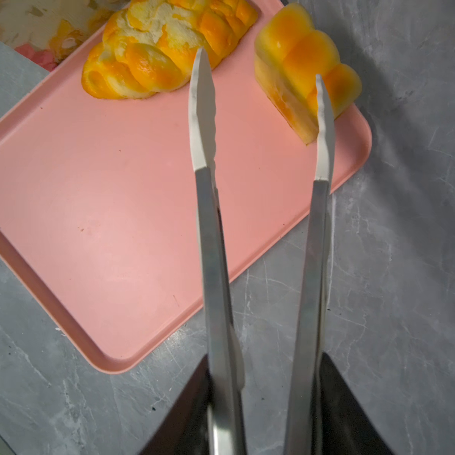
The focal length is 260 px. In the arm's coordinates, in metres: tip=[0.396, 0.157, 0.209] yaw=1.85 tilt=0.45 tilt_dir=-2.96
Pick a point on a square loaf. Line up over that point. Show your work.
Square loaf: pixel (300, 67)
Spot straight below the gripper: (252, 265)
Offset right in the picture ≈ 0.038 m
Offset up in the picture ≈ 0.163 m
Picture right, in the arm's axes = (cos(yaw), sin(yaw)) = (cos(1.85), sin(1.85)) = (-0.276, 0.961)
Picture up, in the arm's axes = (-sin(yaw), cos(yaw)) = (-0.961, -0.276)
Move = offset right × picture right + offset up × picture up = 0.038 × (-0.276, 0.961) + 0.163 × (-0.961, -0.276) = (-0.167, -0.008) m
Goal = tip + move = (0.396, 0.157) + (-0.167, -0.008) = (0.229, 0.149) m
Distance to move = √((-0.167)² + (-0.008)²) = 0.167 m
Already lined up (within 0.02 m)? 0.167 ≥ 0.02, so no
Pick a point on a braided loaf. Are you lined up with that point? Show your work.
Braided loaf: pixel (157, 47)
Spot straight below the gripper: (252, 265)
Offset right in the picture ≈ -0.088 m
Offset up in the picture ≈ 0.200 m
Picture right, in the arm's axes = (cos(yaw), sin(yaw)) = (cos(1.85), sin(1.85)) = (-0.276, 0.961)
Picture up, in the arm's axes = (-sin(yaw), cos(yaw)) = (-0.961, -0.276)
Move = offset right × picture right + offset up × picture up = -0.088 × (-0.276, 0.961) + 0.200 × (-0.961, -0.276) = (-0.168, -0.140) m
Goal = tip + move = (0.396, 0.157) + (-0.168, -0.140) = (0.228, 0.017) m
Distance to move = √((-0.168)² + (-0.140)²) = 0.219 m
Lined up (within 0.02 m)? 0.219 ≥ 0.02, so no
